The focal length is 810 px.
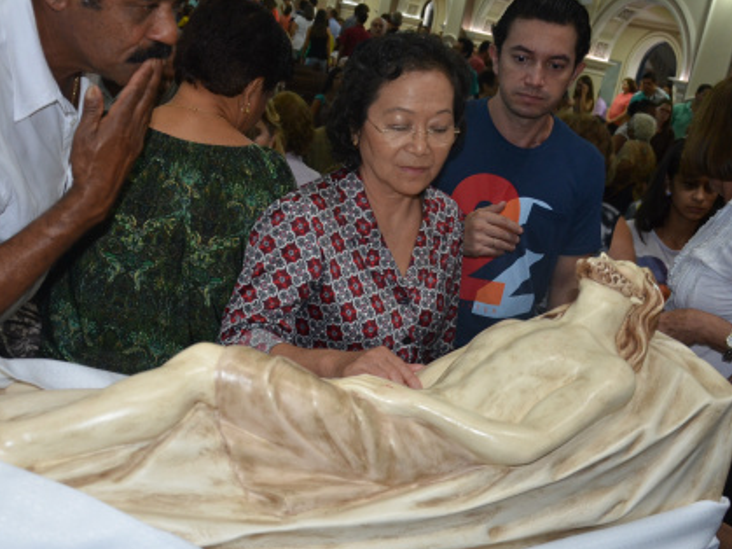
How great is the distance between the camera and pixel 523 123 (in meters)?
2.56

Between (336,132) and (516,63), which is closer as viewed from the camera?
(336,132)

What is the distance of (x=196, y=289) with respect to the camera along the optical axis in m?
2.08

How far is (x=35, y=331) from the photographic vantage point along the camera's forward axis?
206 centimetres

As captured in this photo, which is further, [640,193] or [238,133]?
[640,193]

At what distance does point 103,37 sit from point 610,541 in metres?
1.34

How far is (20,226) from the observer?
5.03ft

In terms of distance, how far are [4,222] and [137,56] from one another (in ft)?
1.35

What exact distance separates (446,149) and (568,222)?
0.80 m

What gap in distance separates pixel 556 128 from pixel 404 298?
1.07 metres

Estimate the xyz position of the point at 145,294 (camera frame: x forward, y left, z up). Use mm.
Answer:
(2029, 560, -51)

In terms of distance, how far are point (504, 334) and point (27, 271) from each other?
0.90m

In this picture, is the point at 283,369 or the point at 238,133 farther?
the point at 238,133

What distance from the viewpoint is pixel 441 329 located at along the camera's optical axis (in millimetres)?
2023

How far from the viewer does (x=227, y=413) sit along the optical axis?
1320mm

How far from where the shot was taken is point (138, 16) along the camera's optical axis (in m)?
1.50

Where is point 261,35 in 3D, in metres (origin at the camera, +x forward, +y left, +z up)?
(2.34, 0.31, 0.70)

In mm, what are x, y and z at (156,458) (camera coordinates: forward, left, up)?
(1290, 337, -296)

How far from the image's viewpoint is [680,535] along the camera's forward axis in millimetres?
1652

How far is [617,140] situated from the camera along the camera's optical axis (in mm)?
7406

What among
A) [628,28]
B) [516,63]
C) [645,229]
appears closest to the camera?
[516,63]

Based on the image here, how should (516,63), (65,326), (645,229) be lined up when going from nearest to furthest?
(65,326), (516,63), (645,229)

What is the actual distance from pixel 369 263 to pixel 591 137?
128 inches
